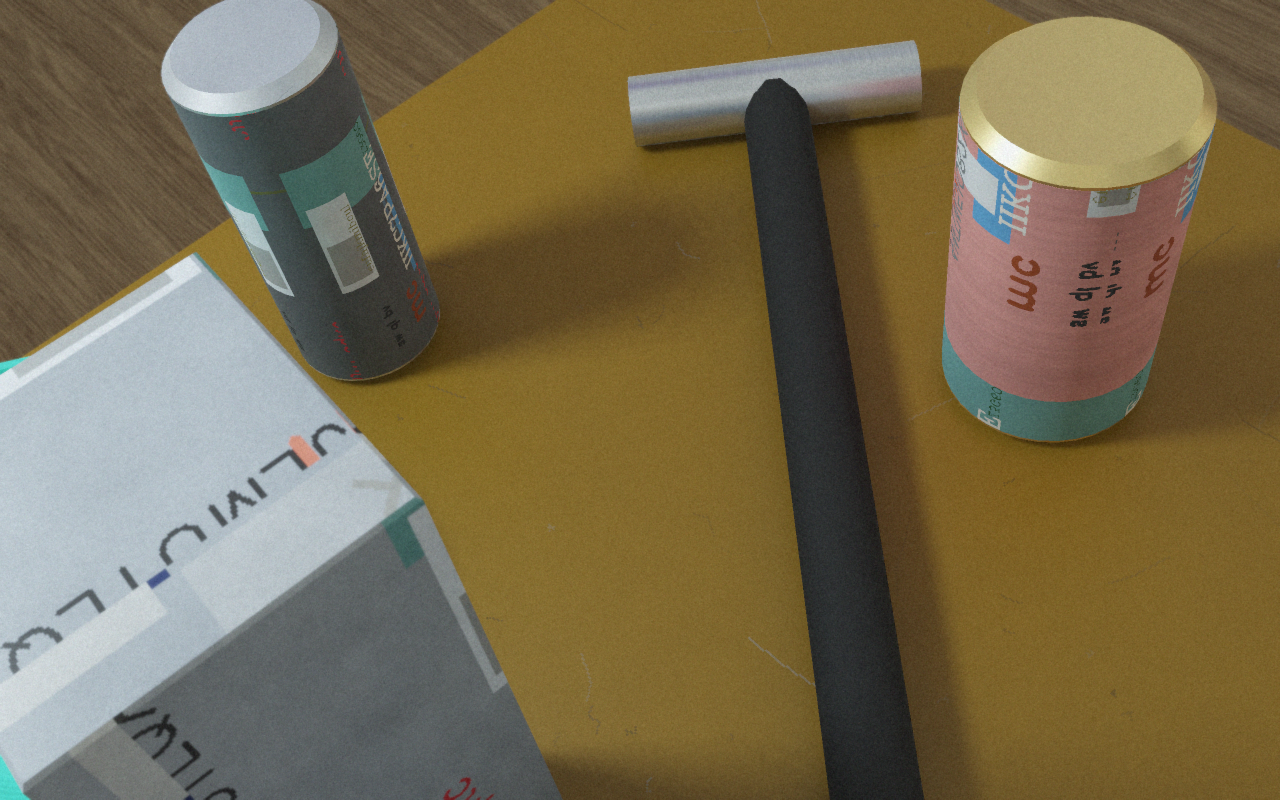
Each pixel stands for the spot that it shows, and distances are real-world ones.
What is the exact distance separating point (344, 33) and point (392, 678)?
2056mm

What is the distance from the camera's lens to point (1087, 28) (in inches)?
15.34

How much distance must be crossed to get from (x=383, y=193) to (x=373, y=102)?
1.664m

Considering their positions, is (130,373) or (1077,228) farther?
(1077,228)

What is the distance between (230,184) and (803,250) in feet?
0.617

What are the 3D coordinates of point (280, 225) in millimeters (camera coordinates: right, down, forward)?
(-111, -54, 439)

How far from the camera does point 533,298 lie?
52.1 cm

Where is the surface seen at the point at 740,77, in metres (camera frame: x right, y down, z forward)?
(0.038, -0.122, 0.538)

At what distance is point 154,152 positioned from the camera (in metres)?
2.048

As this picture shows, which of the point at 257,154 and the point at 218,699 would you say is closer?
the point at 218,699

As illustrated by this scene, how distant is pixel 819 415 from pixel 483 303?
14.4cm

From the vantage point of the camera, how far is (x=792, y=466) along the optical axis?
440mm

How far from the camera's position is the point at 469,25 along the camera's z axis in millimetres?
2128

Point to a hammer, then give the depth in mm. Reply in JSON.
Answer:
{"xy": [815, 375], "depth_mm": 452}

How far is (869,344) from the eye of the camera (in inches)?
19.23

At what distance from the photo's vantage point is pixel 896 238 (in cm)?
51.5

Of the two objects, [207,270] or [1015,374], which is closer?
[207,270]

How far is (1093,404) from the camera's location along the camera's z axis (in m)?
0.436
